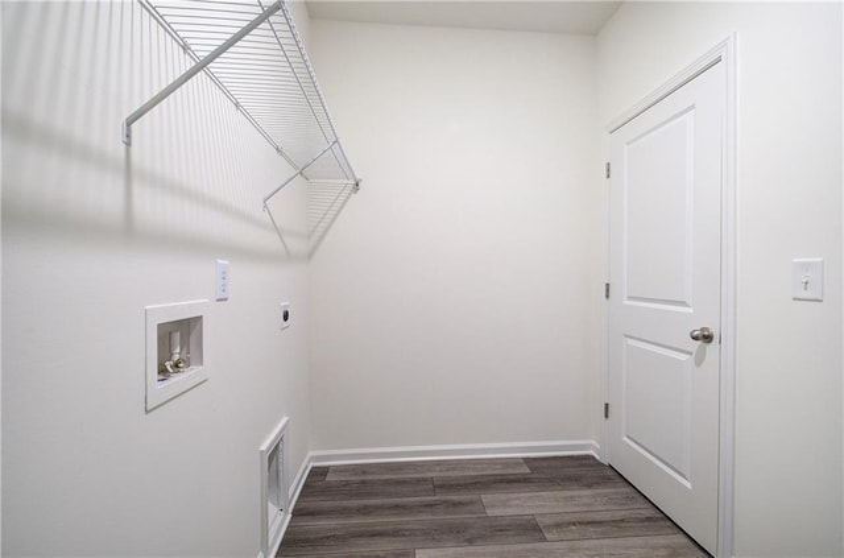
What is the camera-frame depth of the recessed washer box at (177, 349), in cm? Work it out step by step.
Edges: (208, 301), (146, 412)
Actual size across the line of sight: about 31.3 cm
Size in the image = sqrt((208 - 146)^2 + (412 - 301)^2) = 127 px
Focal length: about 350 px
Depth = focal length * actual size / size in the image = 350 * 31.3 / 127 = 86.3 cm
